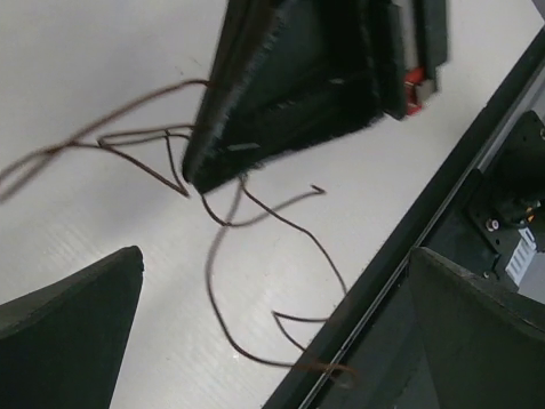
From where the picture was taken, the point at (229, 51) is about 0.160 m away.
Given the point at (430, 18) and the point at (114, 402), the farther one from the lens is the point at (114, 402).
The point at (539, 85) has a depth from the camera of 0.592 m.
Relative to the point at (371, 55), the point at (159, 193) is further back by 0.167 m.
The point at (273, 385) is at a depth of 0.345 m.
